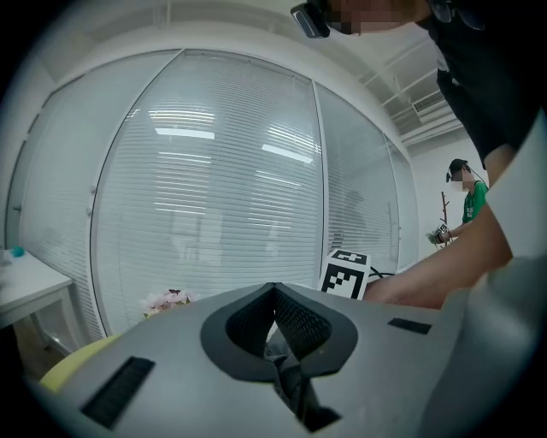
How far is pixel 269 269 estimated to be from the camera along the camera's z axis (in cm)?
52.2

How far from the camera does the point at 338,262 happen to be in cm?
17.4

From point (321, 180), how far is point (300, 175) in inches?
5.05

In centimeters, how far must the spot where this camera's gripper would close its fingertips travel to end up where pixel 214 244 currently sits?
42.6

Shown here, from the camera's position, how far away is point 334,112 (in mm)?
760

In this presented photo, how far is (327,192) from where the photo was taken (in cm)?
63.0

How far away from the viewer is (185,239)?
1.402 feet

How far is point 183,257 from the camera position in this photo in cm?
41.9

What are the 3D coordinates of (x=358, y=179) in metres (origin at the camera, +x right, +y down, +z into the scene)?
(0.556, -0.272, 0.752)

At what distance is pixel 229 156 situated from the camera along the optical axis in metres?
0.50

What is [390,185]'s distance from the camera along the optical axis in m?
0.95

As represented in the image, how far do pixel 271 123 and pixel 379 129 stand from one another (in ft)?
4.68

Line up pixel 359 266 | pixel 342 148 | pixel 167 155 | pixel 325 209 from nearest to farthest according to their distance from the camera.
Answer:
pixel 359 266 → pixel 167 155 → pixel 325 209 → pixel 342 148

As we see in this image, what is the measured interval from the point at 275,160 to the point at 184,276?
24.62 inches

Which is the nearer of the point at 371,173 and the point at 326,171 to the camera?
the point at 326,171

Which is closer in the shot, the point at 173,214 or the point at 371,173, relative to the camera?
the point at 173,214

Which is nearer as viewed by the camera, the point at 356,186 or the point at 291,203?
the point at 291,203

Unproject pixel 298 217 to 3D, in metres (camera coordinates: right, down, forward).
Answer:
(0.108, -0.010, 0.584)

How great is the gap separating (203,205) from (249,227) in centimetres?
19.7

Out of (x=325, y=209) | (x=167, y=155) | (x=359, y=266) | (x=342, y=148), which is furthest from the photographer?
(x=342, y=148)

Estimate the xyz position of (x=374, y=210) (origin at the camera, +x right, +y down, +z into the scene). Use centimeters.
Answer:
(72.1, -6.6, 79.8)

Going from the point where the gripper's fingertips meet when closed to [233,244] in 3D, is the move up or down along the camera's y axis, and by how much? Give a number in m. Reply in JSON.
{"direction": "down", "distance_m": 0.041}

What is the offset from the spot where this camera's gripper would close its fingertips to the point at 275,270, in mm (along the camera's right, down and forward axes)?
(-6, 165, 420)

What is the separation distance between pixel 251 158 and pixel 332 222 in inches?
19.51

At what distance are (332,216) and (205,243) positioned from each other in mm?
603

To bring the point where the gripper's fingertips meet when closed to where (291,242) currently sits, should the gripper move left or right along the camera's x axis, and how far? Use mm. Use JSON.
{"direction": "right", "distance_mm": 66}

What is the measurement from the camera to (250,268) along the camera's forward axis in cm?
49.7
